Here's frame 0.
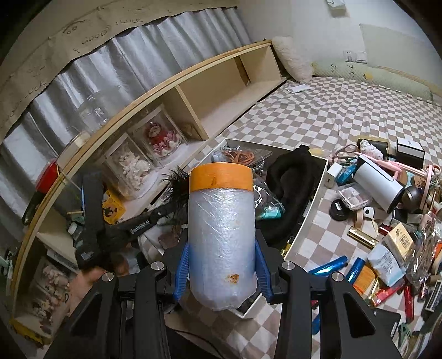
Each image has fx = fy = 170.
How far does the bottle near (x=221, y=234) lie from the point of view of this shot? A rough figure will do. I'd say 0.09 m.
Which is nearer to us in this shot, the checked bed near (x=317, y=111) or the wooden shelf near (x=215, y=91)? The checked bed is nearer the lens.
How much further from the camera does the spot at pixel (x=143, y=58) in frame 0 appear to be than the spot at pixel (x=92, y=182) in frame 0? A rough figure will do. 0.43 m more distance.
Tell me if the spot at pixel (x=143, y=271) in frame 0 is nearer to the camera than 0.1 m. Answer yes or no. Yes
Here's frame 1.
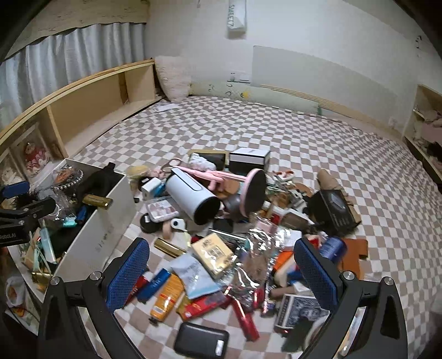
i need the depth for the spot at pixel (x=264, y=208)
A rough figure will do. I'd say 0.35 m.
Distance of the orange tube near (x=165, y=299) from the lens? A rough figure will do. Somewhere near 0.23 m.
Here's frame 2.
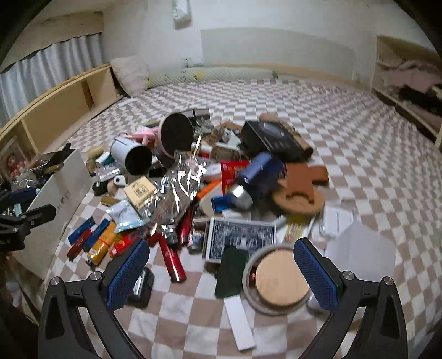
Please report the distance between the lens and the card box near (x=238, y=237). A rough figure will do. 0.21 m, roughly.
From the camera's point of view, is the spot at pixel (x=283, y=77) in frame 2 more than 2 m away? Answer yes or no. No
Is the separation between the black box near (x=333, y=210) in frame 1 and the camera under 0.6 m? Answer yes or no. Yes
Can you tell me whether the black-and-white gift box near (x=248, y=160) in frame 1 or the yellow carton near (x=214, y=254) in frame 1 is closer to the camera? Looks like the yellow carton.
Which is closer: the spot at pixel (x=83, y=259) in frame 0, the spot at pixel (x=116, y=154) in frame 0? That would be the spot at pixel (x=83, y=259) in frame 0.
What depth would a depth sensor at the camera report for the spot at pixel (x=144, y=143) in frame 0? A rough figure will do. 0.58 m from the camera.
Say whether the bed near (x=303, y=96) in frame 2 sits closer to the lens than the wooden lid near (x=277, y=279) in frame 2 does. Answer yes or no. No
